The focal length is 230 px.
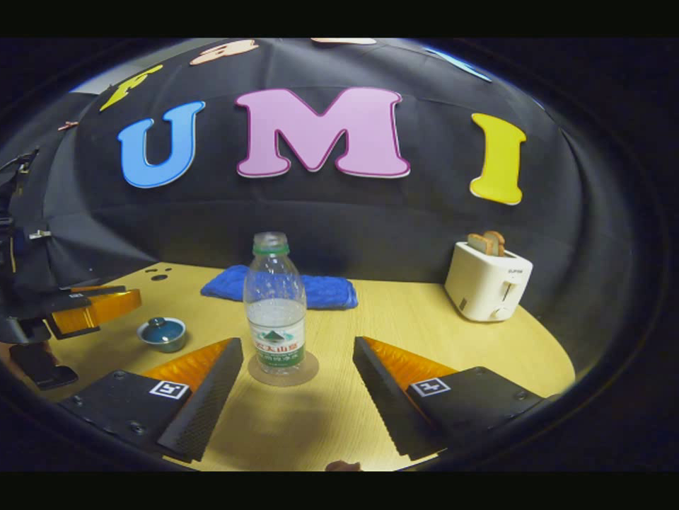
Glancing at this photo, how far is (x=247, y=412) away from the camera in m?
0.170

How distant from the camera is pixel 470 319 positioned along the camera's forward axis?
0.389m

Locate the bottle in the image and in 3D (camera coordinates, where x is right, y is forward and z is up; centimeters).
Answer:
(275, 304), at (-5.4, 18.9, -4.8)

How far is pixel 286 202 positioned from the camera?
46.8cm

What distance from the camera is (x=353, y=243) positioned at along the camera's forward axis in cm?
50.9

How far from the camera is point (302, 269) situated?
21.20 inches

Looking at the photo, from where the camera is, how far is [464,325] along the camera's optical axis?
1.230 ft

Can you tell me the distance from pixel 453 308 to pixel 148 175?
809mm

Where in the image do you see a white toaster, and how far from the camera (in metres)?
(486, 282), 0.355 metres

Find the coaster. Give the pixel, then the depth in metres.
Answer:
(283, 380), 0.225 metres

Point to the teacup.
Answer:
(161, 333)

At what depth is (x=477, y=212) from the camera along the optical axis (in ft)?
1.522

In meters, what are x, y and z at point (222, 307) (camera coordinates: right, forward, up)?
(-0.209, 0.373, -0.105)

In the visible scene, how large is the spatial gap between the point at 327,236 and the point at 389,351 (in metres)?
0.398

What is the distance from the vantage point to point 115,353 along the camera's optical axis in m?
0.188

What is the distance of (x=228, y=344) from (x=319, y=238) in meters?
0.400

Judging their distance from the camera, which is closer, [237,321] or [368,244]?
[237,321]

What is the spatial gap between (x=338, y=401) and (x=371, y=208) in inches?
15.52

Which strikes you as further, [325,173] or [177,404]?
[325,173]

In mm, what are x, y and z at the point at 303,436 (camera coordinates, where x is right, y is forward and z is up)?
(-22, 152, -190)

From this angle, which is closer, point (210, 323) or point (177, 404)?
point (177, 404)
